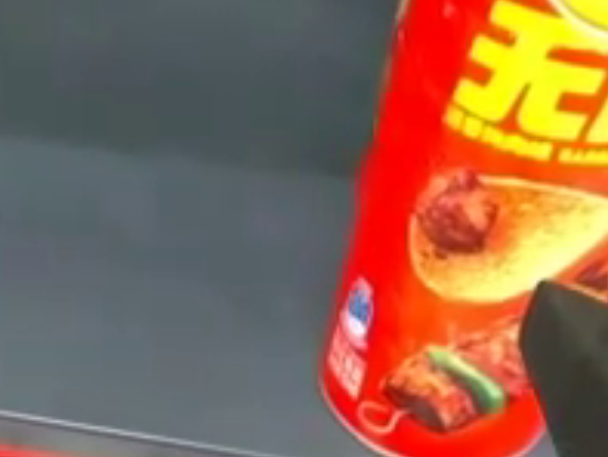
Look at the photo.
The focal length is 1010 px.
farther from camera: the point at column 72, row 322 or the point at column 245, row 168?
The point at column 245, row 168.
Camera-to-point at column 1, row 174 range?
36.9 cm.
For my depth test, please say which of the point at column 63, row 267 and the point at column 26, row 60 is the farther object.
The point at column 26, row 60.
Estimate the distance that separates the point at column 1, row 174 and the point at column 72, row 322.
8.3 cm.
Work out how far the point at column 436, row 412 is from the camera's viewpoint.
27.3 cm.
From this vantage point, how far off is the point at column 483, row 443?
28.2 cm.
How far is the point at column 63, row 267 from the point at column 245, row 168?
8.8 cm.
